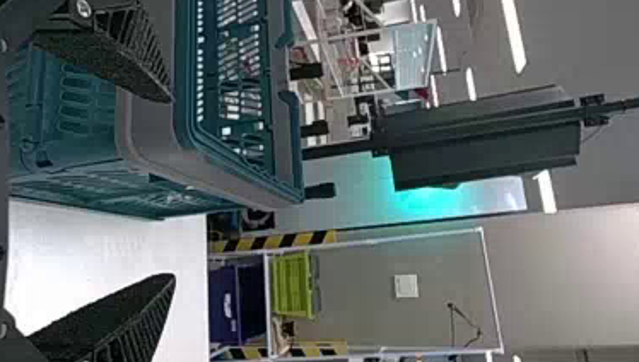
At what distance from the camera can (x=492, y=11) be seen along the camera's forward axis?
194.45 inches

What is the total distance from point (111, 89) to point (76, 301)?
0.923 feet

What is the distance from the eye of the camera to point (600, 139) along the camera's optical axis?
9.142 feet

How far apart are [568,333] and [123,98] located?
229.1cm

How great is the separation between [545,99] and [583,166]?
2001 mm

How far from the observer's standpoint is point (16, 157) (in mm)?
293

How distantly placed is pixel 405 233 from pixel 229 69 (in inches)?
69.73

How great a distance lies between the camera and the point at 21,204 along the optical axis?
0.388 metres

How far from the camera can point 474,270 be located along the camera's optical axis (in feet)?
6.635

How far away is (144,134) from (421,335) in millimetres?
2090

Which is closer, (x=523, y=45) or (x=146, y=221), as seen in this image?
(x=146, y=221)

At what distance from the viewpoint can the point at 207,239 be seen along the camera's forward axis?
243.0cm

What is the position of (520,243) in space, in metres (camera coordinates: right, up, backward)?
(1.086, -0.338, -1.997)

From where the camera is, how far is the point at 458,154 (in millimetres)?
1484

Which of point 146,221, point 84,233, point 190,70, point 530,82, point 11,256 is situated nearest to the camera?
point 190,70

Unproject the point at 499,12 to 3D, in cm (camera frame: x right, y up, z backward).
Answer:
(228.9, 213.9, -471.7)

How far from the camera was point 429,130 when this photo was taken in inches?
57.10

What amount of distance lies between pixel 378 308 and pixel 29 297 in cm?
194.1

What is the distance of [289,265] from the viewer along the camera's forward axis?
1949 millimetres

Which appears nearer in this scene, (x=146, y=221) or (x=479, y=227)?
(x=146, y=221)

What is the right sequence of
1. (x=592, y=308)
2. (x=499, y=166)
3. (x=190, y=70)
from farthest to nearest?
(x=592, y=308) → (x=499, y=166) → (x=190, y=70)

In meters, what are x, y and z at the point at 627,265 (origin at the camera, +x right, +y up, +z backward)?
(1.560, -0.429, -1.859)

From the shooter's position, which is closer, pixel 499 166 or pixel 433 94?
pixel 499 166
